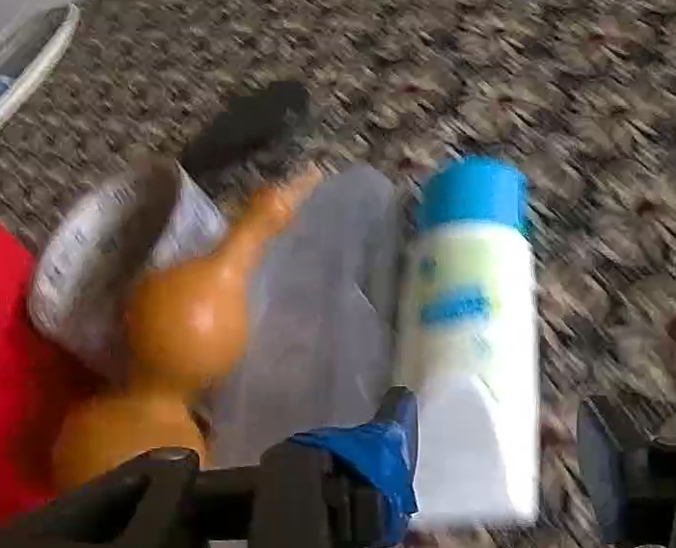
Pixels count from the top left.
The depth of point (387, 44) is 346 millimetres.
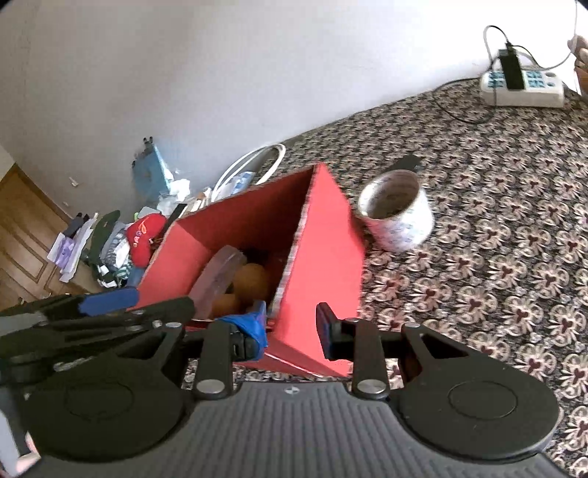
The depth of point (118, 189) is 1181 millimetres.
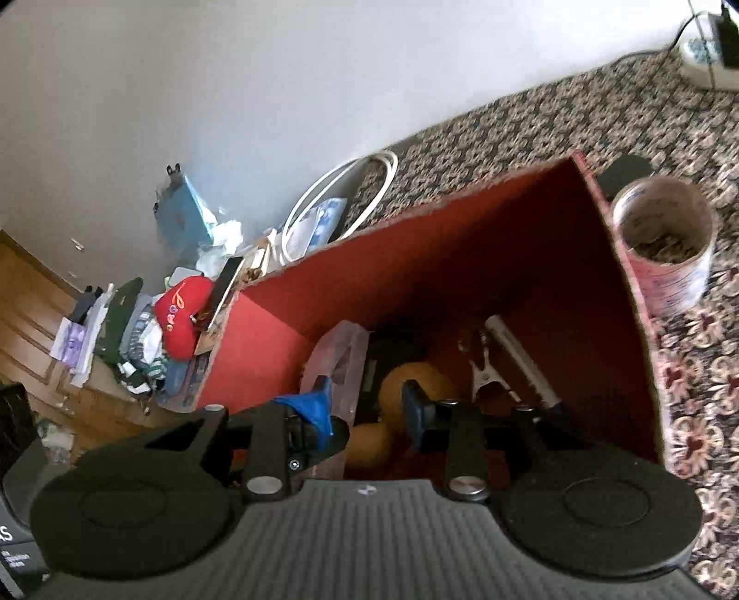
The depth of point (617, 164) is 241 millimetres.
